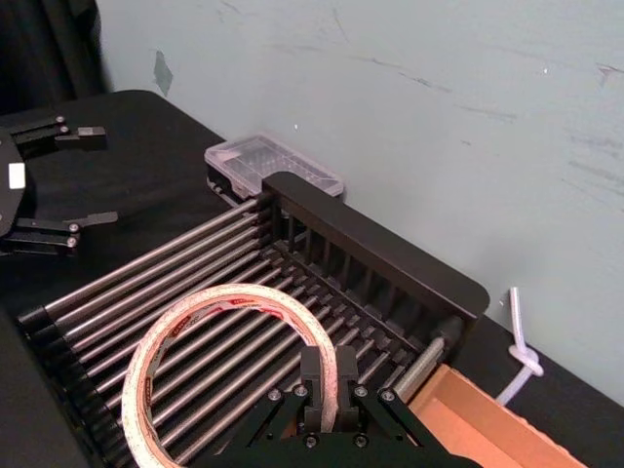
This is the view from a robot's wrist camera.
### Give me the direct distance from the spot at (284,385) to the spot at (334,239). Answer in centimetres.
11.9

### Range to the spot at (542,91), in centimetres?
25.4

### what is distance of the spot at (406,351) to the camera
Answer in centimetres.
30.9

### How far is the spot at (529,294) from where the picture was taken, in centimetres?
32.3

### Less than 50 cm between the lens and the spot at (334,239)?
yes

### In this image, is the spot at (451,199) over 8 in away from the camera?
yes

